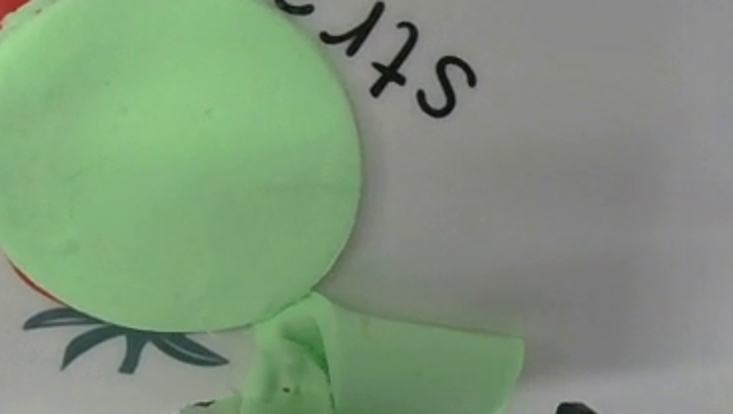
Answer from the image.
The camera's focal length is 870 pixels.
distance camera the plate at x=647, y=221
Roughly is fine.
166 mm.

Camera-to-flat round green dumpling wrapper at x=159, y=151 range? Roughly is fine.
147 mm.

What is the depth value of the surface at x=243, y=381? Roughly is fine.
169 mm.

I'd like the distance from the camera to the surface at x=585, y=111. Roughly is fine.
158 mm.

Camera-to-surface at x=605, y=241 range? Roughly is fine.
167 mm.

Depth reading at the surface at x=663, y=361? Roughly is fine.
177 mm.

